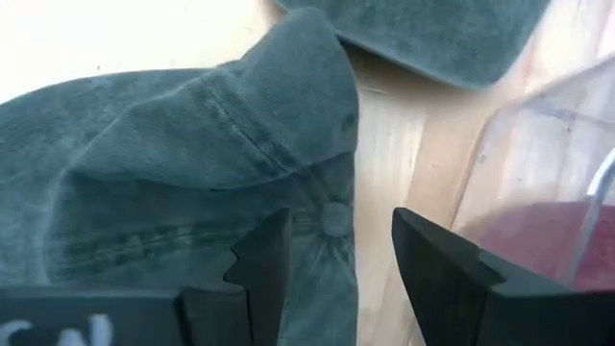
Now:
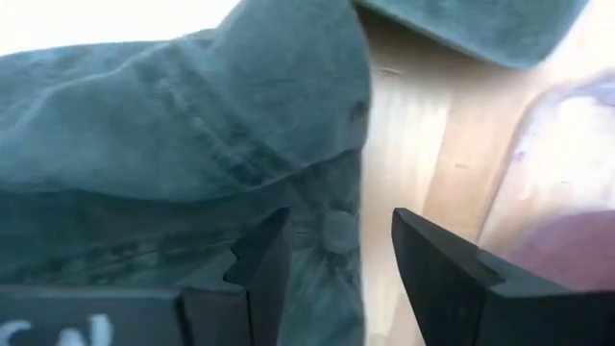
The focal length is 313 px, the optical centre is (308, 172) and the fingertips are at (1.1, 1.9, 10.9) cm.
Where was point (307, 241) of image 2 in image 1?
[311, 227]
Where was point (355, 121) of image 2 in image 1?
[347, 130]
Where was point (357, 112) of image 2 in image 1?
[348, 123]
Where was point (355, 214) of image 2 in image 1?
[349, 205]
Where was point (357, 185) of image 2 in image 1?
[351, 181]
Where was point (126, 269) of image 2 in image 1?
[169, 246]
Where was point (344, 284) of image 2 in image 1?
[341, 261]
